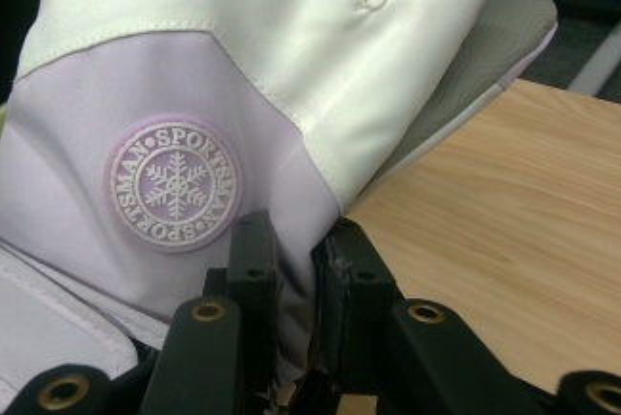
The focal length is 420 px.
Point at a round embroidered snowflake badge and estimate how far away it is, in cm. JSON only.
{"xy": [174, 178], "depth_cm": 9.2}
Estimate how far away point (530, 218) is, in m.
0.285
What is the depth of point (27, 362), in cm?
8.4
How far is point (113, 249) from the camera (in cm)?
9.4
